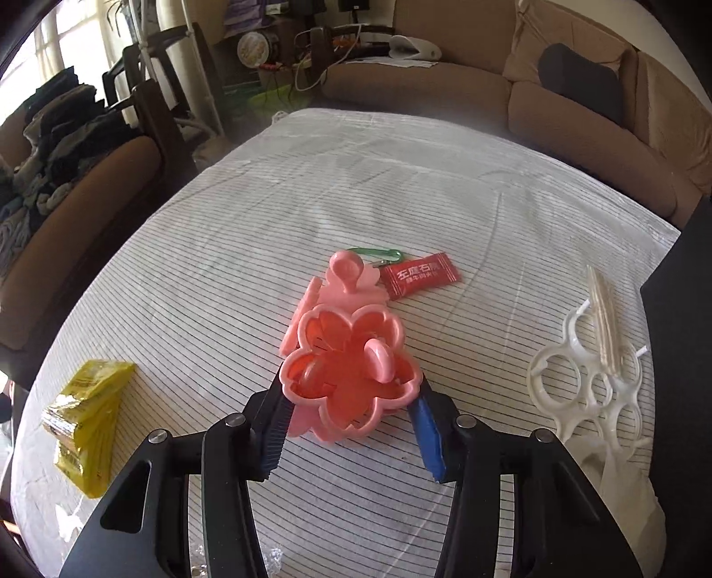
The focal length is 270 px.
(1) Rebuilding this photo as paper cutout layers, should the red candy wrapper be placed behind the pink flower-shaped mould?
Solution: yes
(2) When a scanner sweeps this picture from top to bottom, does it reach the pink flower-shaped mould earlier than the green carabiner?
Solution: no
